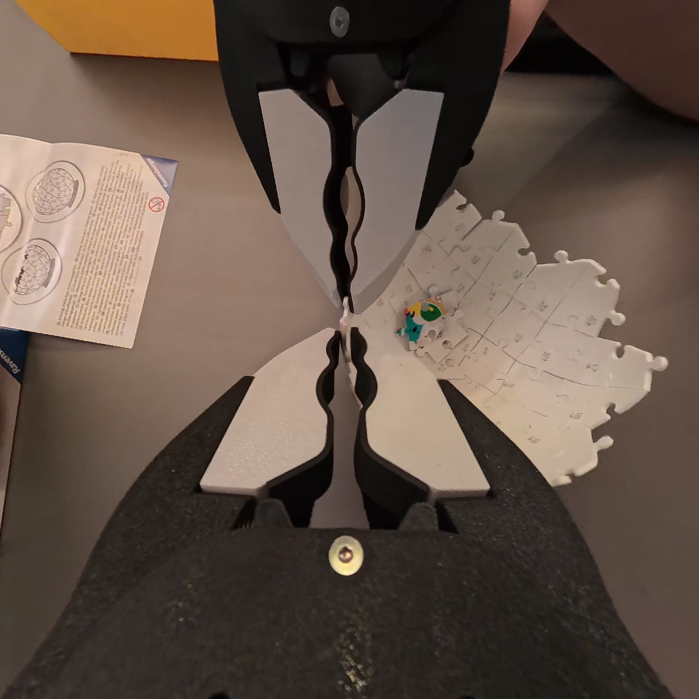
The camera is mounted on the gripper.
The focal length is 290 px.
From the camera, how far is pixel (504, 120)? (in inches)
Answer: 8.6 inches.
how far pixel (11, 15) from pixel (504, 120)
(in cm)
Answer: 41.6 centimetres.
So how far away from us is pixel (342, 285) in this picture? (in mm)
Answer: 142 millimetres.
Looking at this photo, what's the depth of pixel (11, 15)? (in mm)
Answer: 247 millimetres.
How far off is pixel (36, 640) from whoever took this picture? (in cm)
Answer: 19.3 centimetres.
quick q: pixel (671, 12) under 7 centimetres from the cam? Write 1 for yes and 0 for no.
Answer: 0
